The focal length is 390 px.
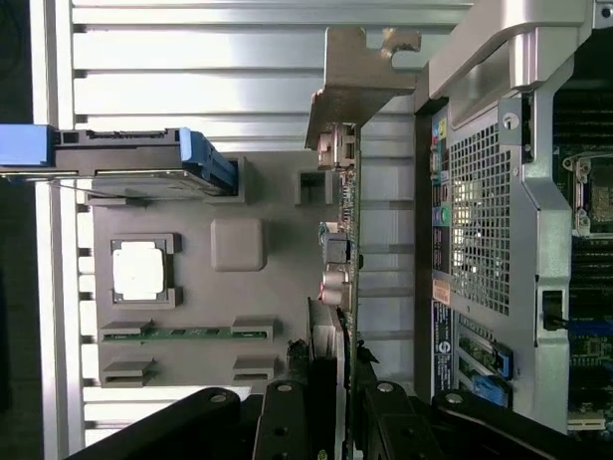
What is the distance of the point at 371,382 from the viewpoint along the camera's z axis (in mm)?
111

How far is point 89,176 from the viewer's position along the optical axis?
20.0cm

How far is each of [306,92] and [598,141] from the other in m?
0.260

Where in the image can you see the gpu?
[348,243]

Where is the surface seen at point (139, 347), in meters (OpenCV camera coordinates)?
(-0.148, 0.105, 0.346)

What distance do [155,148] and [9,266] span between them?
4.510ft

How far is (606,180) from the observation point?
33.7 cm

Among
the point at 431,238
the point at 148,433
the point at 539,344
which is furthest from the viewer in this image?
the point at 431,238

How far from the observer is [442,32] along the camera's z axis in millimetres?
354

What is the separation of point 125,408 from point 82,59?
1.055 ft

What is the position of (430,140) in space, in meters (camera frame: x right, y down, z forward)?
(0.107, -0.077, 0.338)

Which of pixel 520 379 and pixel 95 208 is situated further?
pixel 95 208

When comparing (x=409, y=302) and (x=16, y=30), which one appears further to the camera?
(x=16, y=30)

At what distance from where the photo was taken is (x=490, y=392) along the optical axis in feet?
0.740

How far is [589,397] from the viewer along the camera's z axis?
1.113 ft

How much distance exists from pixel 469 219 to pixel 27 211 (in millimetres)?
1403

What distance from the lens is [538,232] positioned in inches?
7.40

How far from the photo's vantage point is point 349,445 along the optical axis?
121 mm
